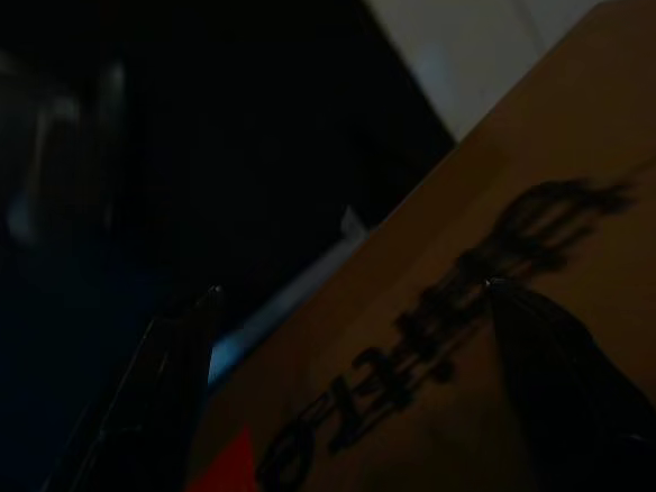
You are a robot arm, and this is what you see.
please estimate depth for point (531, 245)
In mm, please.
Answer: 134
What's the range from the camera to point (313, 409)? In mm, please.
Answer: 154
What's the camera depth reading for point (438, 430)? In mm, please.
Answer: 116
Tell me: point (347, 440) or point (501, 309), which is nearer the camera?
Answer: point (501, 309)
